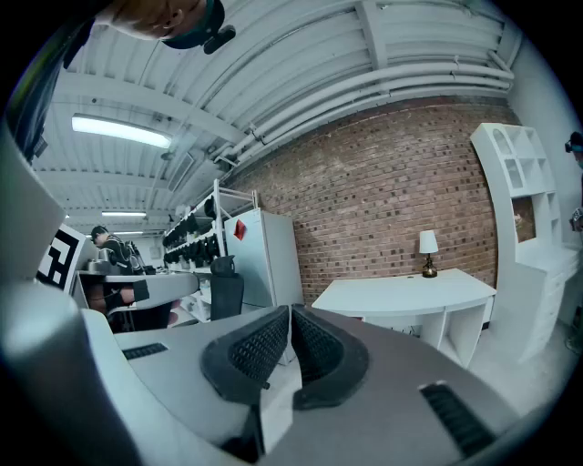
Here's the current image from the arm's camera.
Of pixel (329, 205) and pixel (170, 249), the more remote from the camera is pixel (170, 249).
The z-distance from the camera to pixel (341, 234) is 1.33 meters.
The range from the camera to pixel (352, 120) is 1.21 meters.
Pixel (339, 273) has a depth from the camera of 1.34 meters.
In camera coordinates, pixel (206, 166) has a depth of 1.73 meters.
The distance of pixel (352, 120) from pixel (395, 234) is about 1.30 meters.
